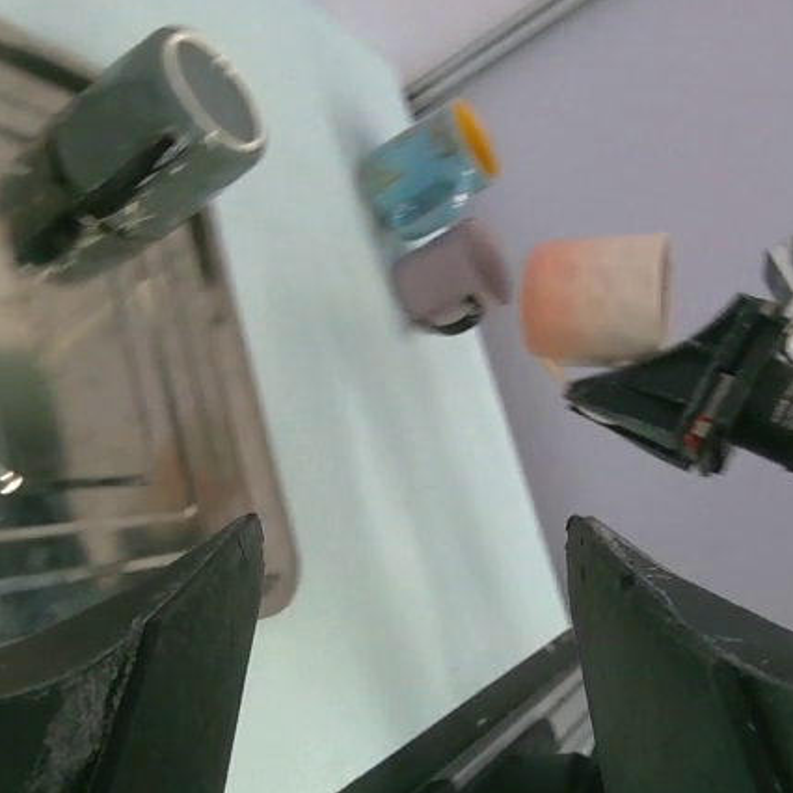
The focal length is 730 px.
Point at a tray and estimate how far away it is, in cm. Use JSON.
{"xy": [32, 440], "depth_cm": 33.9}
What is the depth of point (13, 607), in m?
0.308
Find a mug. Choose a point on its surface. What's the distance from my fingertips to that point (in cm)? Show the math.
Where the fingertips would meet: pixel (412, 533), depth ≈ 14.9 cm
Mug: pixel (421, 175), depth ≈ 66.8 cm
Ahead = object depth − fingertip depth = 66.8 − 14.9 = 51.9 cm
Right of the fingertips ≈ 0.2 cm
Down from the fingertips ≈ -26.7 cm
Straight-line distance = √(ahead² + right² + down²) = √(51.9² + 0.2² + (-26.7)²) = 58.4 cm
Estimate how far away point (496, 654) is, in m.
0.638
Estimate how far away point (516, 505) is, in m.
0.770
